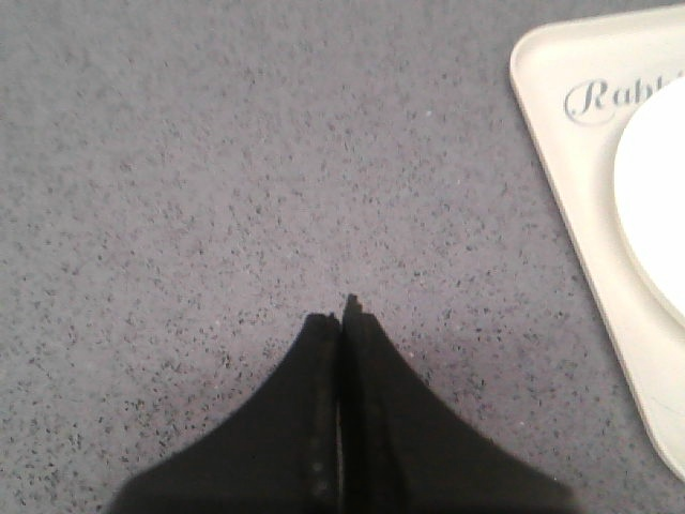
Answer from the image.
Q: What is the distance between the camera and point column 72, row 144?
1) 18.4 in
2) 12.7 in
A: 2) 12.7 in
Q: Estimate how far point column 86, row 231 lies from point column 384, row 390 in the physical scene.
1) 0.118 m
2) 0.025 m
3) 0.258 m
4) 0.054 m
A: 3) 0.258 m
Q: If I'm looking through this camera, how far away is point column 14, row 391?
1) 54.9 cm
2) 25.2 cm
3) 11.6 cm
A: 2) 25.2 cm
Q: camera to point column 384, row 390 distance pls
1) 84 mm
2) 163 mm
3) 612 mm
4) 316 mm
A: 1) 84 mm
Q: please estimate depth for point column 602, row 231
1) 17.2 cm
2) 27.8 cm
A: 2) 27.8 cm
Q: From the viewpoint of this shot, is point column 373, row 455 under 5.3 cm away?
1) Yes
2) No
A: 2) No
